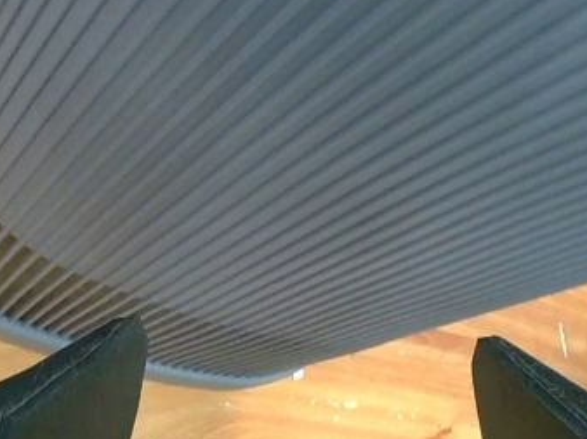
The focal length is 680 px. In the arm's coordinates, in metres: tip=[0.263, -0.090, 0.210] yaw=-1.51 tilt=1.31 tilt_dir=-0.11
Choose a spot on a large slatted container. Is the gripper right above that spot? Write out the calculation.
Large slatted container: at (297, 103)
Where the gripper would land: (61, 434)
Offset right in the image ≈ -0.017 m (measured parallel to the ground, though from here the point appears right of the landing spot)
Offset up in the image ≈ 0.045 m
Image right, in the arm's axes = (cos(yaw), sin(yaw)) = (cos(-1.51), sin(-1.51)) = (0.061, -0.998)
Image up, in the arm's axes = (-sin(yaw), cos(yaw)) = (0.998, 0.061)
Move = offset right × image right + offset up × image up = -0.017 × (0.061, -0.998) + 0.045 × (0.998, 0.061) = (0.044, 0.020) m
Target = tip + move = (0.263, -0.090) + (0.044, 0.020) = (0.307, -0.070) m
Length of the move = √(0.044² + 0.020²) = 0.048 m
Lined up (within 0.02 m)? 0.048 ≥ 0.02, so no
